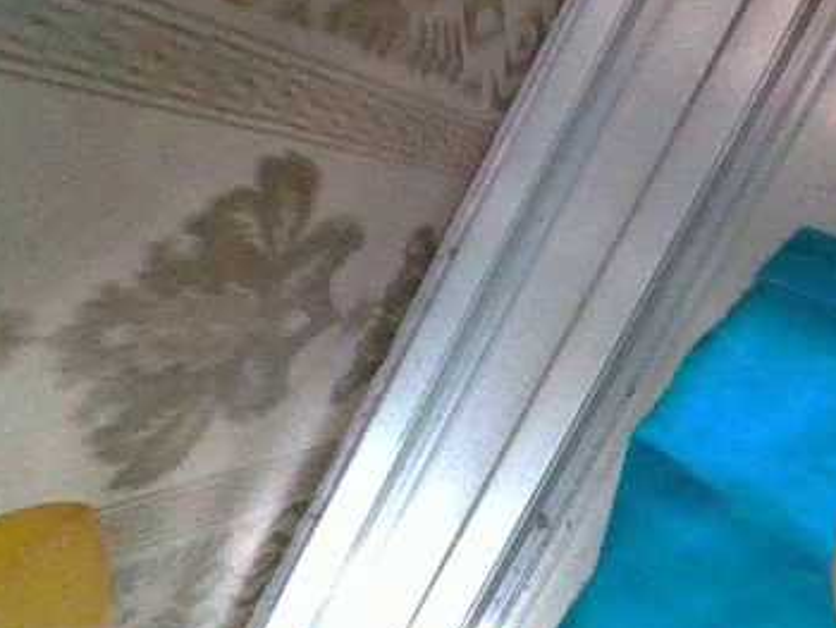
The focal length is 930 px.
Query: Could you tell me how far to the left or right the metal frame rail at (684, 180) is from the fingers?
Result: 0.037 m to the right
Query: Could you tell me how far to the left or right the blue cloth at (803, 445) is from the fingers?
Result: 0.044 m to the right
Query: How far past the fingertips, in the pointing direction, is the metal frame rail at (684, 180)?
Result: 0.074 m
